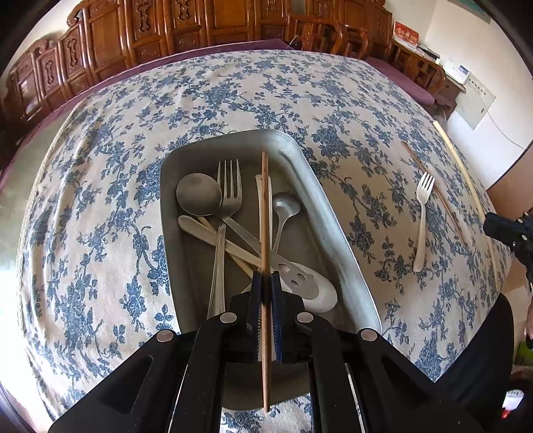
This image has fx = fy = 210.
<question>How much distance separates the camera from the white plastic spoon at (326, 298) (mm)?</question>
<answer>roughly 145 millimetres</answer>
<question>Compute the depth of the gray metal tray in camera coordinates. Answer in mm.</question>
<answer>roughly 189 millimetres</answer>
